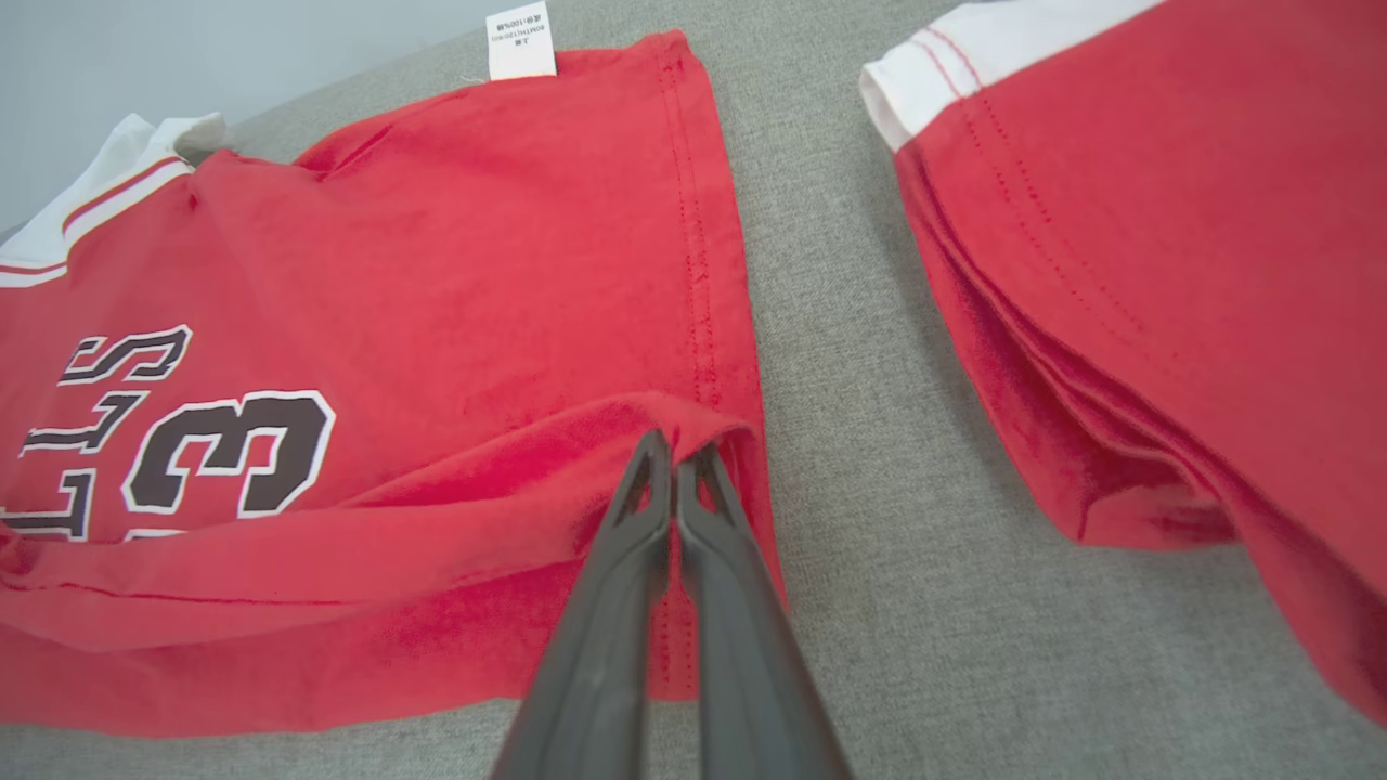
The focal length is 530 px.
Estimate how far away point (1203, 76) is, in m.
0.104
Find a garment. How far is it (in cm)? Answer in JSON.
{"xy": [359, 345], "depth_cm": 17.0}
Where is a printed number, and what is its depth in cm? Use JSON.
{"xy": [286, 415], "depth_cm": 17.3}
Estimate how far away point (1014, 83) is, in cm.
11.0
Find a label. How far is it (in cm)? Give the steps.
Pixel: (517, 28)
Endpoints: (488, 45), (551, 38)
Apparent size = sqrt((551 - 488)**2 + (45 - 38)**2) = 63 px
Actual size ~ 2.5 cm
Depth = focal length * actual size / apparent size = 530 * 2.5 / 63 = 21.0 cm
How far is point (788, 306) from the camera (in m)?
0.154
